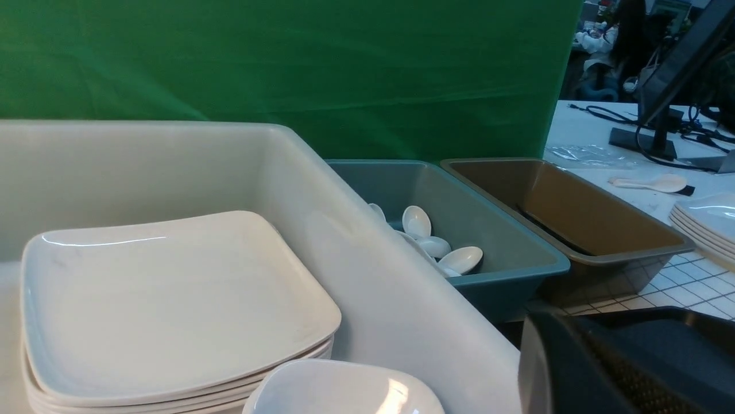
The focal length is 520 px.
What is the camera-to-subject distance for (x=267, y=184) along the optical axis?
24.29 inches

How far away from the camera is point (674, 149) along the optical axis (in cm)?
142.2

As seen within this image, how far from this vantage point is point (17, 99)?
501 millimetres

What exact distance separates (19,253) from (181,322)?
0.744 feet

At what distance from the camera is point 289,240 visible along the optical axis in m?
0.572

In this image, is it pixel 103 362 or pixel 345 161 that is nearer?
pixel 103 362

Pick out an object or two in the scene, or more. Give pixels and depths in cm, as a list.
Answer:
- monitor stand (643, 141): 147.7 cm
- loose spoon (655, 183): 115.3 cm
- brown tub (575, 230): 82.3 cm

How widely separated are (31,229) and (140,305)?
17.8 cm

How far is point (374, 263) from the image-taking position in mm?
425

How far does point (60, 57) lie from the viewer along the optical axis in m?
0.503

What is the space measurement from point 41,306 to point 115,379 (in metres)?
0.101

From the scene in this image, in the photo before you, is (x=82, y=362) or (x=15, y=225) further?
(x=15, y=225)

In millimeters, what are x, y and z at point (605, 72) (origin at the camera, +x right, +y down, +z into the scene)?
(1730, -1032, 3825)

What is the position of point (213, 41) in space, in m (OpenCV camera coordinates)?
(-0.169, -0.186, 0.564)

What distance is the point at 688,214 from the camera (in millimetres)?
889

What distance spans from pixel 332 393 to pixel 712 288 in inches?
26.49

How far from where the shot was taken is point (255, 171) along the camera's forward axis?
61.6 cm

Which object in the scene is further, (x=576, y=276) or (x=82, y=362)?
(x=576, y=276)
